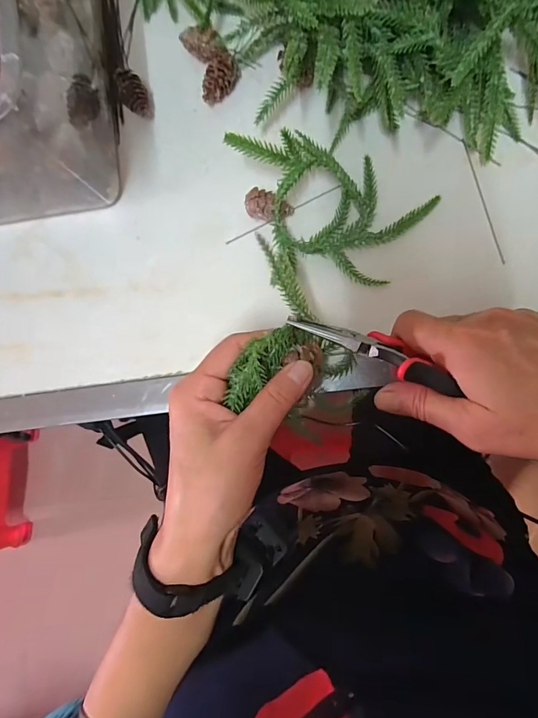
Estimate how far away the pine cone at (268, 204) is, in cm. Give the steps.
Opposite edges: (244, 200), (293, 213)
Real size ~ 3.9 cm
Apparent size = sqrt((293 - 244)**2 + (213 - 200)**2) = 51 px
Focal length ~ 410 px
Distance from the camera = focal length * real size / apparent size = 410 * 3.9 / 51 = 31.4 cm
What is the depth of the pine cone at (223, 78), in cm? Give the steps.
Opposite edges: (231, 54), (206, 104)
Real size ~ 4.4 cm
Apparent size = sqrt((231 - 206)**2 + (104 - 54)**2) = 56 px
Distance from the camera = focal length * real size / apparent size = 410 * 4.4 / 56 = 32.2 cm
